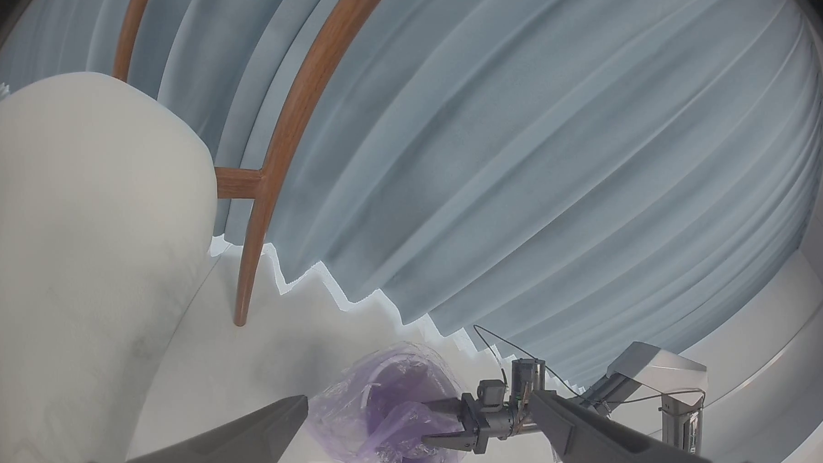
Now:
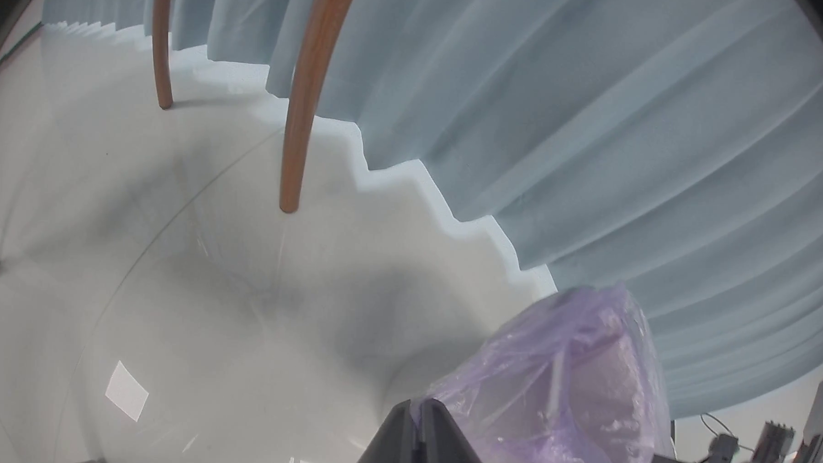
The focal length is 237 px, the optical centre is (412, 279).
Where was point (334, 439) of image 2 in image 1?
[297, 455]
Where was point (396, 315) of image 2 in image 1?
[318, 376]
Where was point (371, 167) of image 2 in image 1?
[288, 280]
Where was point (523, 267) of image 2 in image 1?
[405, 322]
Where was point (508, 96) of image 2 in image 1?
[368, 224]
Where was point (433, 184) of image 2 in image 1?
[332, 277]
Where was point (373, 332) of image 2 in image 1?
[307, 389]
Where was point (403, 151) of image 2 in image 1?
[309, 263]
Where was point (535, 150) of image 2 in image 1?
[387, 260]
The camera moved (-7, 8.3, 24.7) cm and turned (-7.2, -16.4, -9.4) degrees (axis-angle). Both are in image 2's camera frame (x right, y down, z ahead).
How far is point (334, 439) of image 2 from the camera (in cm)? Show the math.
Match in image 1: (297, 455)
Lens distortion: too large to triangulate
Depth by eye: about 24.6 cm
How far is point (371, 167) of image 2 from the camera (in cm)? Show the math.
Match in image 1: (288, 280)
Lens distortion: too large to triangulate
Depth by eye: about 39.0 cm
